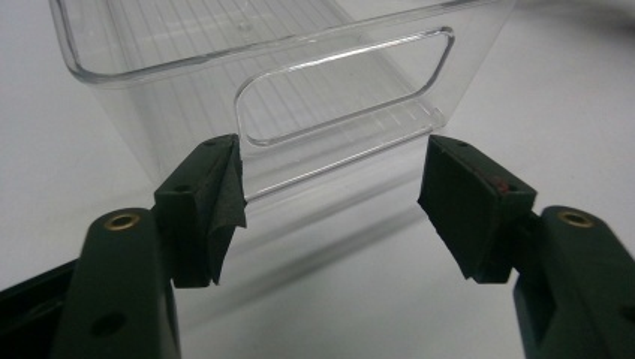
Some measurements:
Of pixel (217, 159) and pixel (544, 293), the one in front from the camera's view is pixel (544, 293).
Between pixel (158, 241) and pixel (71, 184), the distance is 11.2 centimetres.
Comparing pixel (158, 241) with pixel (406, 329), the object at greater depth is pixel (406, 329).
The camera is separated from pixel (565, 69) by 22.8 centimetres.
The straight-line distance between pixel (217, 159) and pixel (544, 293) is 8.1 centimetres.
When pixel (566, 62) and pixel (71, 184) are compared by distance to the camera, the closer is pixel (71, 184).
The distance from pixel (406, 329) to pixel (566, 62) is 23.1 centimetres.
